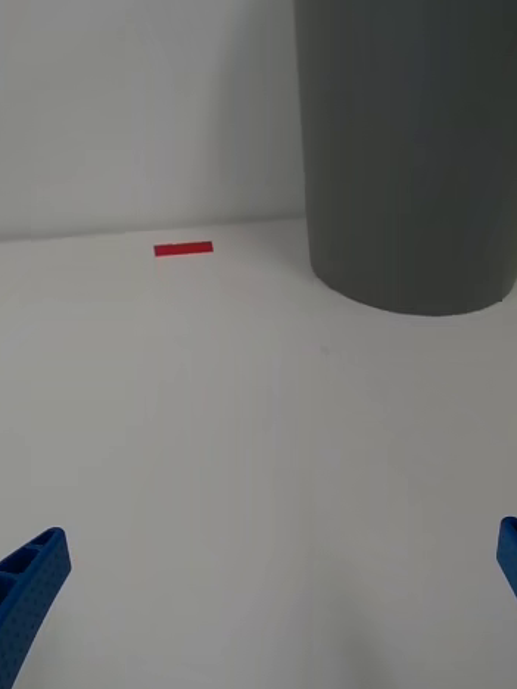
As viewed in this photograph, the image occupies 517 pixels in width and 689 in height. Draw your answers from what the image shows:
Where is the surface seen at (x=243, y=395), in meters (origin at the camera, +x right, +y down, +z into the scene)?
(-0.008, 0.028, 0.320)

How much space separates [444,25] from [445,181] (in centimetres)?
8.0

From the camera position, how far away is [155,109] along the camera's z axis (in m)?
0.44

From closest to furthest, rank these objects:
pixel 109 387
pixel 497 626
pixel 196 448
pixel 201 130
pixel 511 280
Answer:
pixel 497 626, pixel 196 448, pixel 109 387, pixel 511 280, pixel 201 130

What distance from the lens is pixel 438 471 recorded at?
0.27 metres

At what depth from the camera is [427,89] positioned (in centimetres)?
29.8

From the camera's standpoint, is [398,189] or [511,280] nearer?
[398,189]

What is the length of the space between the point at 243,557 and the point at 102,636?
0.06 metres

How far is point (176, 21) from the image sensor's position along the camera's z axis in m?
0.41

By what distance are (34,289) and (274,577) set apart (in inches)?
11.35

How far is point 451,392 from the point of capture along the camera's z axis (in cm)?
31.8

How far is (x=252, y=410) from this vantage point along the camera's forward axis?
309 millimetres

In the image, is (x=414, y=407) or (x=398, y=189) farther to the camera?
(x=398, y=189)

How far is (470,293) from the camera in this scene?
1.236 ft

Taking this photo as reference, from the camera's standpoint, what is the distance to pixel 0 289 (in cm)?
42.2

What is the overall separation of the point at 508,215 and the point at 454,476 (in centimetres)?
17.2

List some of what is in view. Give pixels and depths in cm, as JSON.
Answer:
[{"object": "gray bin", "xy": [445, 108], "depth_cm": 30.2}]

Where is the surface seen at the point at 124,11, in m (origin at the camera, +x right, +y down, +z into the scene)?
(-0.090, -0.225, 0.406)
